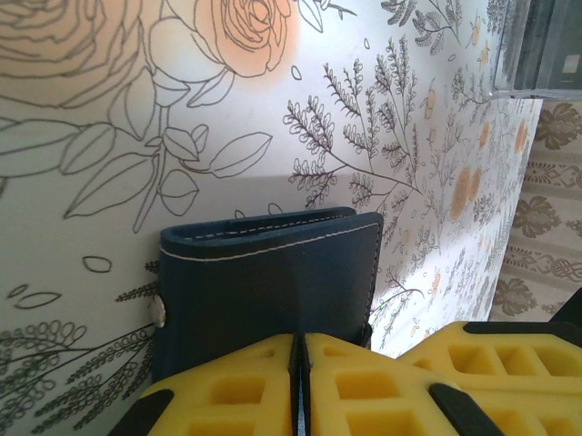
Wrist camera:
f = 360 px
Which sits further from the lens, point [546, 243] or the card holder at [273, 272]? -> point [546, 243]
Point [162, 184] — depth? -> about 71 mm
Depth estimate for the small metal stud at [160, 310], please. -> about 73 mm
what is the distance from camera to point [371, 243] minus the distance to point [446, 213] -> about -123 mm
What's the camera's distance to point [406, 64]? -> about 143 mm
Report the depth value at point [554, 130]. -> about 524 mm
